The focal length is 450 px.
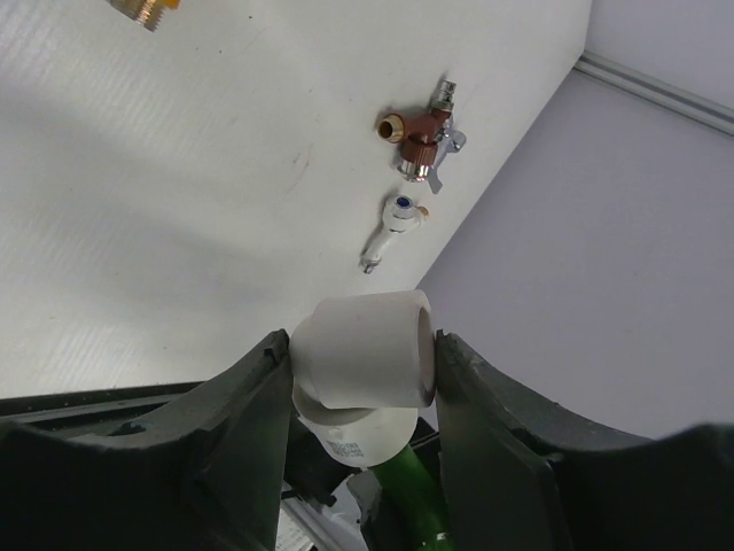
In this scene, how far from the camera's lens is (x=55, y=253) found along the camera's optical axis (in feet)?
0.820

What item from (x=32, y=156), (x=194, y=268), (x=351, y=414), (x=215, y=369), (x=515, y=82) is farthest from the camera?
(x=515, y=82)

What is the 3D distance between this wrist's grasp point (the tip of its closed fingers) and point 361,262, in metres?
0.435

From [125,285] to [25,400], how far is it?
0.099 meters

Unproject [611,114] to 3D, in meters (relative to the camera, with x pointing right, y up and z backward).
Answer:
(0.435, 0.303, -0.800)

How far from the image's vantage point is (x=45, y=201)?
229 millimetres

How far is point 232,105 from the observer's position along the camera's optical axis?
28.3cm

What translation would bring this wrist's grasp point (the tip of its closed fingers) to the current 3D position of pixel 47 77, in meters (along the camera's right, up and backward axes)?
(-0.142, 0.108, -0.049)

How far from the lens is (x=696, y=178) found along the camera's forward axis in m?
0.742

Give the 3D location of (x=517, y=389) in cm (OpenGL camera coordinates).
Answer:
(3.0, -2.2, -9.1)

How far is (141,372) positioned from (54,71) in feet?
0.806

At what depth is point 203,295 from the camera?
1.228 ft

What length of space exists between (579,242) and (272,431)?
0.806 metres

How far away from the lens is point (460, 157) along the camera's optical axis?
0.636 metres

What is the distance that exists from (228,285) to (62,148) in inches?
7.38

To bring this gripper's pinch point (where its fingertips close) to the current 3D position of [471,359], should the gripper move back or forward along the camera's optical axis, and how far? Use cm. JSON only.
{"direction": "back", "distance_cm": 4.1}

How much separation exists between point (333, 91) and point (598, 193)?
62.3 cm

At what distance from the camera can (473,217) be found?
868mm

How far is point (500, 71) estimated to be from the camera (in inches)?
22.28

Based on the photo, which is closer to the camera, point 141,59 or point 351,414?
point 351,414

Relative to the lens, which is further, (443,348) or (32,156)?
(32,156)

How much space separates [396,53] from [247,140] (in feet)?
0.528

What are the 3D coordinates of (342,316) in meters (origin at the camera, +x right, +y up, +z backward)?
(-0.008, -0.010, -0.130)

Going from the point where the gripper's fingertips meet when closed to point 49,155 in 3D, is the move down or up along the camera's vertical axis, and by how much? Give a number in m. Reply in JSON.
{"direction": "up", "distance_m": 0.079}

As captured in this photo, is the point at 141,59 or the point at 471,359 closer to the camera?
the point at 471,359

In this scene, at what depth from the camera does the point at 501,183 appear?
0.856 meters

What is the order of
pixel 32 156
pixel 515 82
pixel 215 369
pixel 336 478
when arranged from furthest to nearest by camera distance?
pixel 515 82 → pixel 336 478 → pixel 215 369 → pixel 32 156
